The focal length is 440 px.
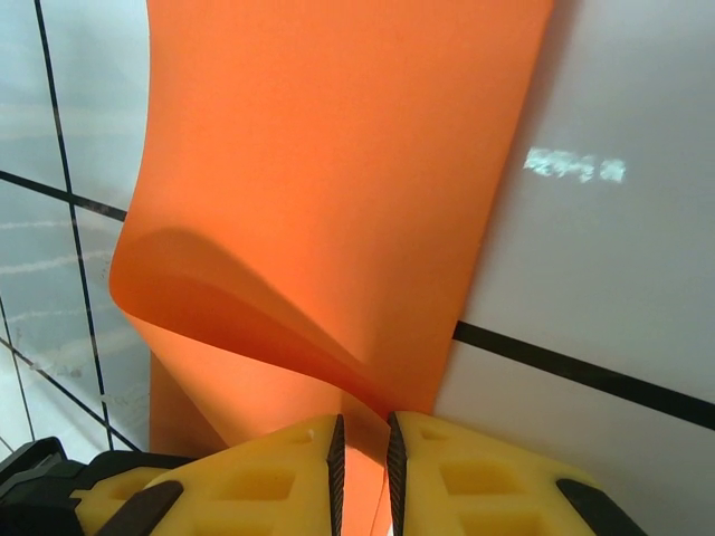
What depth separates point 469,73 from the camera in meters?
0.068

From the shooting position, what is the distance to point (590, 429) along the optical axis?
0.236ft

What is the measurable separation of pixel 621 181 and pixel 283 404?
0.087 meters

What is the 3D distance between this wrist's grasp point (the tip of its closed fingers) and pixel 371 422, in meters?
0.003

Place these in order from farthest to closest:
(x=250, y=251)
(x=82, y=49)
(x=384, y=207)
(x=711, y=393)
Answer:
1. (x=82, y=49)
2. (x=250, y=251)
3. (x=384, y=207)
4. (x=711, y=393)

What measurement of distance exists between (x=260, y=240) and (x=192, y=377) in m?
0.053

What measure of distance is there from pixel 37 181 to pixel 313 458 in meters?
0.165

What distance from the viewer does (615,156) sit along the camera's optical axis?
6.0cm

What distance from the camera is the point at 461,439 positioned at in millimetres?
76

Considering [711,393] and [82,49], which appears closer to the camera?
[711,393]

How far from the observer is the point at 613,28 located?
2.23 inches

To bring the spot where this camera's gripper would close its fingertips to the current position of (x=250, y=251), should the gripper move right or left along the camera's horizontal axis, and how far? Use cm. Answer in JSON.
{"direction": "left", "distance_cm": 2.7}

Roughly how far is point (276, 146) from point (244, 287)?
0.035 meters

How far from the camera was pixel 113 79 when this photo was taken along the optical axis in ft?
0.401

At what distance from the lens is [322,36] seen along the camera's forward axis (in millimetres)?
81

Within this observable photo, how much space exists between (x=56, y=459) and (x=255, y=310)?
0.106m

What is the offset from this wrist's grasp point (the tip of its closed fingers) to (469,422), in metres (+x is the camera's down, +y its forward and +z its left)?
(-0.005, -0.008, -0.020)

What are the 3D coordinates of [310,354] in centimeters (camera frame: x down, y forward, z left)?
(1.9, 10.1, 1.1)

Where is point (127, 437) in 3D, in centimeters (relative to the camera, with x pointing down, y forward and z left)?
(6.8, 18.2, 9.5)

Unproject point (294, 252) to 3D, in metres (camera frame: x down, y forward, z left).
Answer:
(-0.004, 0.096, 0.014)

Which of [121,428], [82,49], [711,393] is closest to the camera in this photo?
[711,393]

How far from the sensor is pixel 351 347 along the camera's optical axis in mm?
93

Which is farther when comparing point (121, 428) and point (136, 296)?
point (121, 428)

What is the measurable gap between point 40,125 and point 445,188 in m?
0.154

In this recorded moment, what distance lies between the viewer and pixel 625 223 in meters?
0.062

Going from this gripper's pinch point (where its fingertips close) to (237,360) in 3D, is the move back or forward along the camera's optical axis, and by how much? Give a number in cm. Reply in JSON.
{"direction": "forward", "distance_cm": 2.0}
